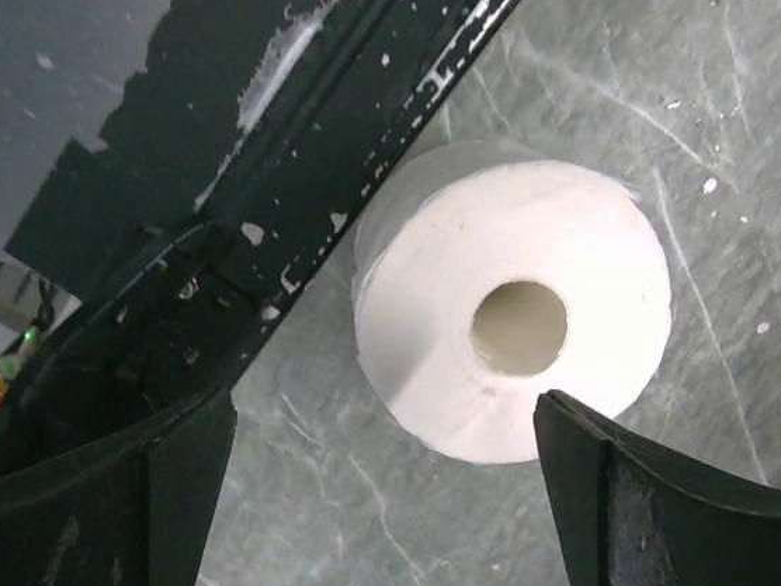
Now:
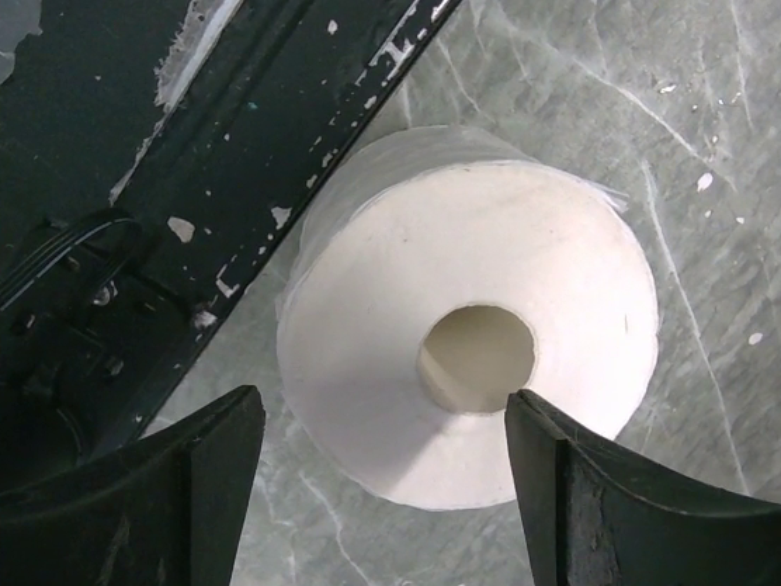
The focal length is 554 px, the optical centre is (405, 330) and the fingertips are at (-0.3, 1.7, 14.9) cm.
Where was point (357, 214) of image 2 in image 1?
[423, 206]
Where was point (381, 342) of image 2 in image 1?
[441, 313]
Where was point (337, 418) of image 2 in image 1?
[404, 379]
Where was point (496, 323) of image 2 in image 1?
[534, 297]
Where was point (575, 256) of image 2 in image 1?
[599, 238]
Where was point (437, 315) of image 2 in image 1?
[486, 290]
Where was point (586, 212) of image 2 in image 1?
[608, 202]
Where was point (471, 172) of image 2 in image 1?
[514, 170]
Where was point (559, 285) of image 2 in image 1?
[587, 263]
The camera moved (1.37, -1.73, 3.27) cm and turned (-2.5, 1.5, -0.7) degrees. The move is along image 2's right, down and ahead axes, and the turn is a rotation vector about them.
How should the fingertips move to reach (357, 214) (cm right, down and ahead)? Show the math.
Match in image 1: (423, 206)
Lens distortion: small
With the camera's turn undone = (423, 206) rotated by (2.5, -1.5, 0.7) degrees = (410, 181)
Parallax in x = 410 - 357 = 53 px
Pixels from centre = 410 - 405 = 5 px
Depth = (focal length * move right - pixels from centre * move ahead) / parallax = (554 * 1.37 - 5 * 3.27) / 53 = (758.98 - 16.35) / 53 = 742.63 / 53 = 14.0 cm
Right of the camera = (x - centre x) * depth / focal length = (357 - 405) * 14.0 / 554 = -1.2 cm
Down from the camera = (y - centre y) * depth / focal length = (214 - 330) * 14.0 / 554 = -2.9 cm
From the fingertips = (right, down, depth) - fingertips = (-1.2, -2.9, 14.0) - (-0.3, 1.7, 14.9) = (-0.9, -4.6, -0.9) cm
Between the fingers? no
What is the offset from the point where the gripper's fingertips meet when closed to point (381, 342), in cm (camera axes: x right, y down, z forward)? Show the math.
Match in image 1: (441, 313)
Lens distortion: small
With the camera's turn undone = (441, 313) rotated by (2.5, -1.5, 0.7) degrees = (427, 289)
Parallax in y = 289 - 342 = -53 px
Pixels from centre = 289 - 330 = -41 px
Depth = (focal length * move down - pixels from centre * move ahead) / parallax = (554 * (-1.73) - (-41) * 3.27) / (-53) = (-958.42 - (-134.07)) / (-53) = -824.35 / (-53) = 15.6 cm
Right of the camera = (x - centre x) * depth / focal length = (381 - 405) * 15.6 / 554 = -0.7 cm
Down from the camera = (y - centre y) * depth / focal length = (342 - 330) * 15.6 / 554 = 0.3 cm
From the fingertips = (right, down, depth) - fingertips = (-0.7, 0.3, 15.6) - (-0.3, 1.7, 14.9) = (-0.4, -1.4, 0.7) cm
Between the fingers? maybe
